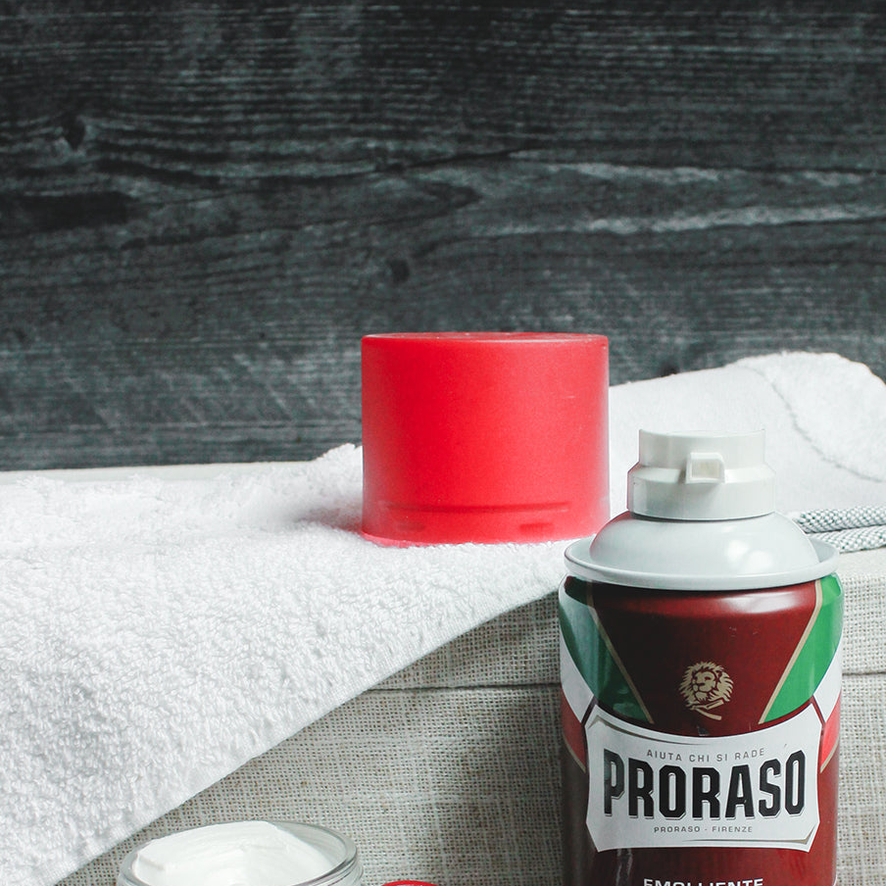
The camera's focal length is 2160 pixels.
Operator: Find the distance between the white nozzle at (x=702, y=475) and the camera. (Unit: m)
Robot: roughly 0.477 m
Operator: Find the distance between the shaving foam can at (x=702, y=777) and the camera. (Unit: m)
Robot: roughly 0.489 m
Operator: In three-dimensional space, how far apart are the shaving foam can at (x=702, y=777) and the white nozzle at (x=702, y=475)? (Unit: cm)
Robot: roughly 6.8 cm
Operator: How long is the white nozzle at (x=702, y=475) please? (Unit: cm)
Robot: roughly 3.2 cm
